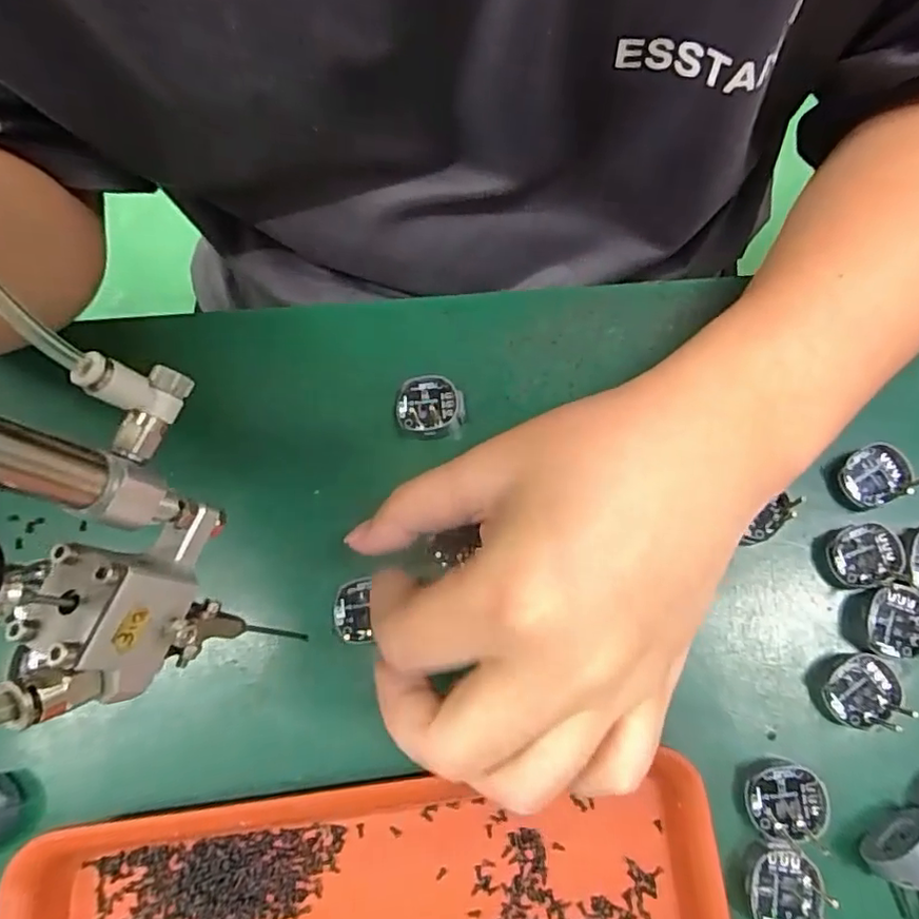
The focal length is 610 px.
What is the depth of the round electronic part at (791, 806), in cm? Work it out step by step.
Edge pixels: (743, 801), (829, 801)
True span ≈ 3.2 cm
Span in pixels = 829 − 743 = 86 px
Distance from the camera = focal length × true span ÷ span in pixels = 610 × 3.2 ÷ 86 = 22.7 cm
